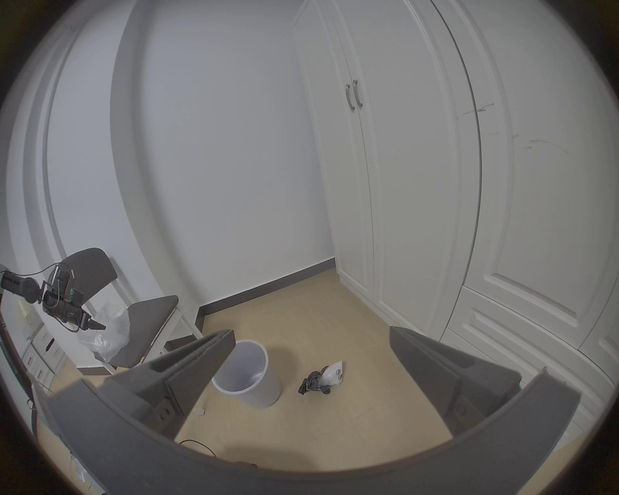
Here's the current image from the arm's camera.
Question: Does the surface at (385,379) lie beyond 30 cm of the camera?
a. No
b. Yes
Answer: b. Yes

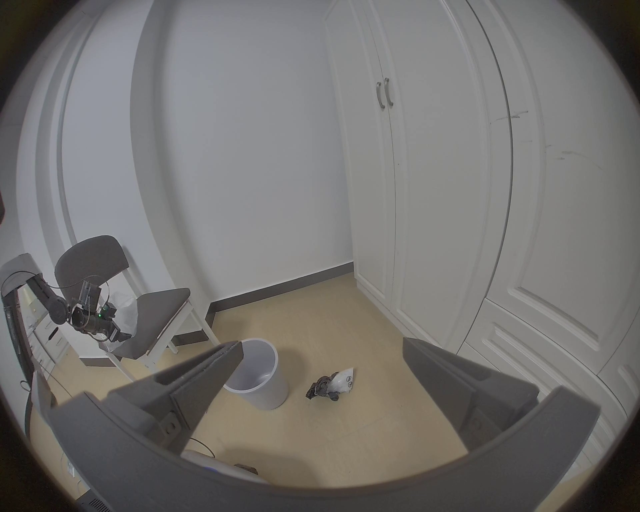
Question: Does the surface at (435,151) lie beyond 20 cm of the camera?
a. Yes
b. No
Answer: a. Yes

